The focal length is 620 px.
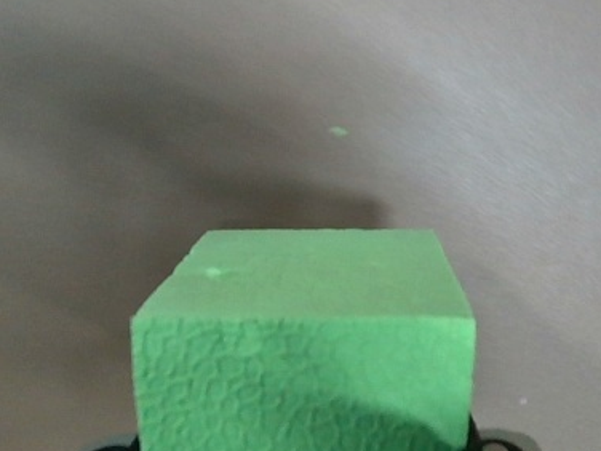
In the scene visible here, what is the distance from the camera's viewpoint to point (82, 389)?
0.681 feet

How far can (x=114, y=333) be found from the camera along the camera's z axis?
0.667 ft

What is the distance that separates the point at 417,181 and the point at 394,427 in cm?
9.1

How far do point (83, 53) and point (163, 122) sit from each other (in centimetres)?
3.1

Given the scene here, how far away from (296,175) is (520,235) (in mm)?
72

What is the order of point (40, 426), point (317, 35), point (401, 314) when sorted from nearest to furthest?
1. point (401, 314)
2. point (317, 35)
3. point (40, 426)

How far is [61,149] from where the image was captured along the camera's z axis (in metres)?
0.192

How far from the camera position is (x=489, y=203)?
0.188 m

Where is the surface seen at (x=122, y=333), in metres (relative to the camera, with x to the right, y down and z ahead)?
(-0.055, 0.033, 0.203)

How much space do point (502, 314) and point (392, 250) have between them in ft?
0.229

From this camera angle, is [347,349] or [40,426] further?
[40,426]

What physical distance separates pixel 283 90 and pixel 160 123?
39mm

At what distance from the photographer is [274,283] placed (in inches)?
4.93

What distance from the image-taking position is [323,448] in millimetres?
115

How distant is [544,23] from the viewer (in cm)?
17.6

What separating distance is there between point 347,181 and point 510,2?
73mm

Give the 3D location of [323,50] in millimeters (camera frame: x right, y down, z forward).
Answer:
(7, -52, 182)

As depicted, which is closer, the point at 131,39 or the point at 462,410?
the point at 462,410

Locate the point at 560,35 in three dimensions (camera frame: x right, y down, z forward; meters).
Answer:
(0.079, -0.057, 0.176)

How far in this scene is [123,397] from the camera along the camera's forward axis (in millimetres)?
207

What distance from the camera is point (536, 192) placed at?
0.611ft

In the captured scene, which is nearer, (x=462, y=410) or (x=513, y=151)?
(x=462, y=410)

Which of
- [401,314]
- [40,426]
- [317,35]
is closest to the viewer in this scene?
[401,314]
